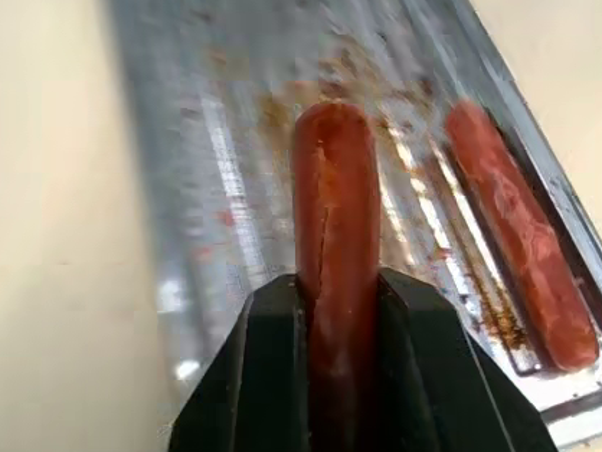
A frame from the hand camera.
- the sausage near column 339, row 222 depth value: 8.6 centimeters
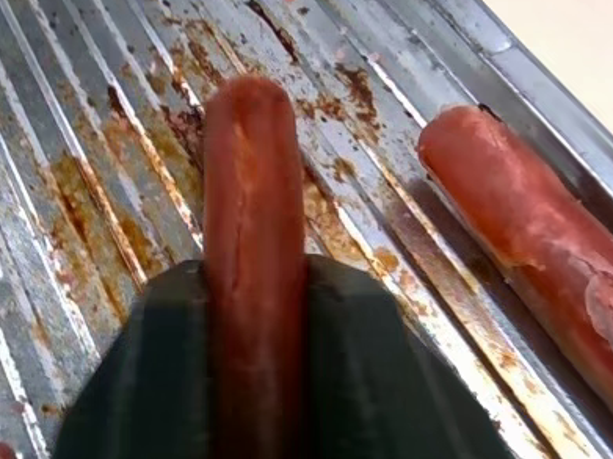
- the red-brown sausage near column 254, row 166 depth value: 9.3 centimeters
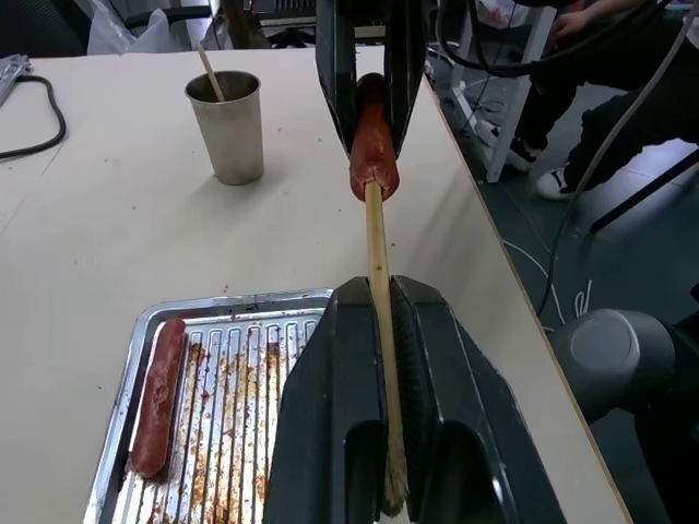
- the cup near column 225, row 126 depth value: 36.9 centimeters
